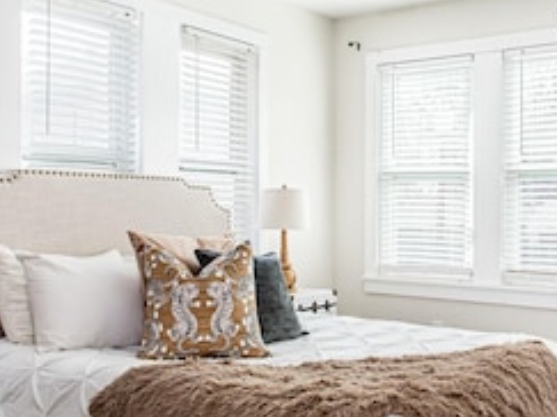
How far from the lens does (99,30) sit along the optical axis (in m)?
3.96

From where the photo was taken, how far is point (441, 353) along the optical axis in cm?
271

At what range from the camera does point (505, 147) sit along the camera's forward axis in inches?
181

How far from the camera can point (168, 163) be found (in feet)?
13.9

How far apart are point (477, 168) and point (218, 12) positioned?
77.1 inches

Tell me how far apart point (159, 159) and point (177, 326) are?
155cm

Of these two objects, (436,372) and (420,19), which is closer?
(436,372)

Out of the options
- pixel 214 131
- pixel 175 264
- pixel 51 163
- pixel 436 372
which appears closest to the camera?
pixel 436 372

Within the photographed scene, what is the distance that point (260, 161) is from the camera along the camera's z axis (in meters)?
4.83

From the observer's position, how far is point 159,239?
3.33m

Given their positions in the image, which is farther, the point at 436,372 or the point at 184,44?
the point at 184,44

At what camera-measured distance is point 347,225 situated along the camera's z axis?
5412mm

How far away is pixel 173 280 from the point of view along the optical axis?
2.94 m

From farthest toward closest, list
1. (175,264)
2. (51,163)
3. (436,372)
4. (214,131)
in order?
(214,131), (51,163), (175,264), (436,372)

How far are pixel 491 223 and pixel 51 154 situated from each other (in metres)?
2.72

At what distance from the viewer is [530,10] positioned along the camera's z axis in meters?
4.51

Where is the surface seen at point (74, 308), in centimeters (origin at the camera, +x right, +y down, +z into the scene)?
(-81, 41, 304)

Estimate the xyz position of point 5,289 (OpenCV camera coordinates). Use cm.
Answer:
(-111, 34, 316)

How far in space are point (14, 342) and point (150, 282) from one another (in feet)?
2.05

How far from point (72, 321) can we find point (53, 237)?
0.67 m

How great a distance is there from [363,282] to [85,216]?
7.63 feet

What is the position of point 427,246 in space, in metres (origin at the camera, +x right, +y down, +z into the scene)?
(1.07, 0.27, 5.03)
